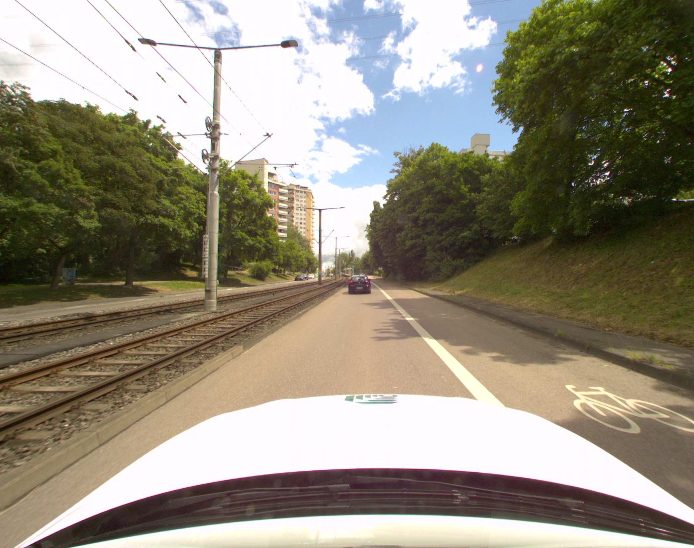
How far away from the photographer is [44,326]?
9888 mm

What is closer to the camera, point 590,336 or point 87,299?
point 590,336

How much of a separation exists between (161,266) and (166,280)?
19.1 ft

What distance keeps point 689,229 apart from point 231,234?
37.8 m

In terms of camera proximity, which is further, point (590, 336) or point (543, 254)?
point (543, 254)

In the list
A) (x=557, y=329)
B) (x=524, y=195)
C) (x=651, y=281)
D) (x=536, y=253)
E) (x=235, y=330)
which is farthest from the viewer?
(x=536, y=253)

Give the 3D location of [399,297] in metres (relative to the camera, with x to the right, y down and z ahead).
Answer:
(3.36, 1.47, 20.21)

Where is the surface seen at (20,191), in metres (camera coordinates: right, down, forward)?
(-14.62, -3.68, 15.56)

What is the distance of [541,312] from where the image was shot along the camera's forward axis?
1036cm

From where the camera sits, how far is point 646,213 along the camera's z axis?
1371 cm

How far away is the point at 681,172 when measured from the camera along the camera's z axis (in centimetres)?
1350

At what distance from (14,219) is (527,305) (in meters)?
20.4

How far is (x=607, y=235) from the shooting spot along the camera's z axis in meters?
15.4

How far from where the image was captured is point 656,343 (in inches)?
225

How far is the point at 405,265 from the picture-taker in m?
47.7

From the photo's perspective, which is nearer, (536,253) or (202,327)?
(202,327)

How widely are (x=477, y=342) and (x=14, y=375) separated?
7.76 metres

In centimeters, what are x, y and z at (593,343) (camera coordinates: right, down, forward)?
(461, 127, 577)

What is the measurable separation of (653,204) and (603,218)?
7.78 feet

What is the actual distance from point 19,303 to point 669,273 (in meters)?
26.4

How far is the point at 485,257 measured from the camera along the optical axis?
97.4 feet

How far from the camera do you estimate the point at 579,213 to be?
14468 millimetres

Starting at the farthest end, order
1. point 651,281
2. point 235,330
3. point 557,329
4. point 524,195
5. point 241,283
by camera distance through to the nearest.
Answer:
point 241,283 → point 524,195 → point 651,281 → point 235,330 → point 557,329
